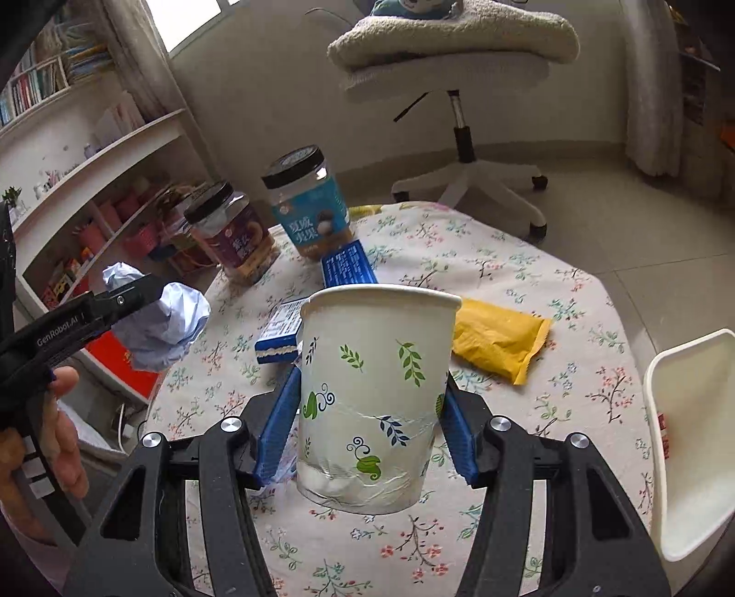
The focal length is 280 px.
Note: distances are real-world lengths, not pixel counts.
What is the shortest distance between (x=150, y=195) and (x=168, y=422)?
1.216m

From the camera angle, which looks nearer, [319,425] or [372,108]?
[319,425]

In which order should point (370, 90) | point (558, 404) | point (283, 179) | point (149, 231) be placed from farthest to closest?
point (149, 231)
point (370, 90)
point (283, 179)
point (558, 404)

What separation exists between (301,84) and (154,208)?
2.856 ft

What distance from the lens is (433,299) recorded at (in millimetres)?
90

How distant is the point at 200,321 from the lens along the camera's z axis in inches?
7.18

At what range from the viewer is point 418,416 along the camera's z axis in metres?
0.087

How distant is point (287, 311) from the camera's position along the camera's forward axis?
1.139 ft

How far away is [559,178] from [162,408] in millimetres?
1346

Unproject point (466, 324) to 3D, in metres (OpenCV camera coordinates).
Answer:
(0.093, 0.022, 0.256)

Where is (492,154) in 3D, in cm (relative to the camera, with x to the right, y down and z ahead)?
(55.3, -64.6, 104.8)

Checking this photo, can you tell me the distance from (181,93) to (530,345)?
1481 mm

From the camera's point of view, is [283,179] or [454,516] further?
[283,179]

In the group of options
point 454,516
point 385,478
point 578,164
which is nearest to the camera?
point 385,478

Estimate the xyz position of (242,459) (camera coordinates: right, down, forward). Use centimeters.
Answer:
(-3.5, 4.5, 6.5)

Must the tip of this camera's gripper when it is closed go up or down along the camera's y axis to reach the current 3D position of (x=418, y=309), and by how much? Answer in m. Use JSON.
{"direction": "up", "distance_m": 0.034}

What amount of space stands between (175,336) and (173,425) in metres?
0.236

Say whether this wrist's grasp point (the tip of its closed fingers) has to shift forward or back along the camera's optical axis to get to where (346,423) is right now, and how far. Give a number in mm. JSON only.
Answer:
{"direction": "back", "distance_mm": 45}

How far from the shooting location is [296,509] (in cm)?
19.6

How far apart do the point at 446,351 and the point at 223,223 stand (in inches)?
15.76

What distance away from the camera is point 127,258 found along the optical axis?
1023 millimetres

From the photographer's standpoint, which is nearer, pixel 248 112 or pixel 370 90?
pixel 370 90

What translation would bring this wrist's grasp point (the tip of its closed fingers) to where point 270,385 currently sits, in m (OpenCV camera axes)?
(-0.111, 0.060, 0.169)

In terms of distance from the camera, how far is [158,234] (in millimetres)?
1045

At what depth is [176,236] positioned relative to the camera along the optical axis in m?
1.010

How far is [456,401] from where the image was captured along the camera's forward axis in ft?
0.302

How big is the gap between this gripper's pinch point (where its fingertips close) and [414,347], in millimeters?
49
